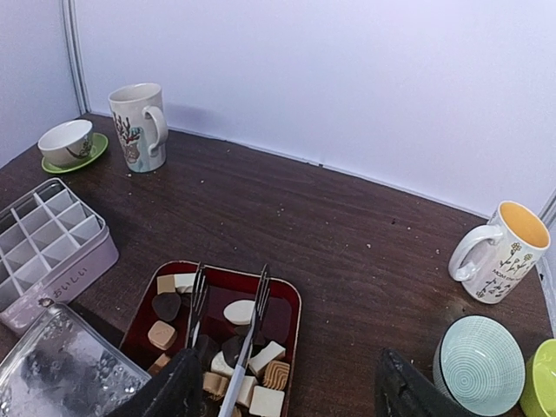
Input: how much left or right till im lined up with the orange-lined mug at (497, 254)
Use a full sentence.
Output: Taken left-right from the claw, the orange-lined mug at (497, 254) is located 10.0 in to the right.
Input: Still short of the chocolate at (167, 303) after the jaws advance 3 in straight ahead?
Output: yes
Input: Is the white gridded box at (56, 243) left or right of the gripper, and by how much? Use a full sentence.
Output: With respect to the gripper tips, the lateral displacement of the white gridded box at (56, 243) is 10.7 in to the left.
Input: Determine if the chocolate at (167, 303) is positioned left of the end effector.
Output: yes
Input: Is it a move to the right to line the TCP up with the dark red tray at (228, 286)?
Output: no
Input: How far does the hand have to reach forward to get level with the white gridded box at (56, 243)? Use a full sentence.
Output: The remaining forward travel before the fingers are even with the white gridded box at (56, 243) is 6.9 in.
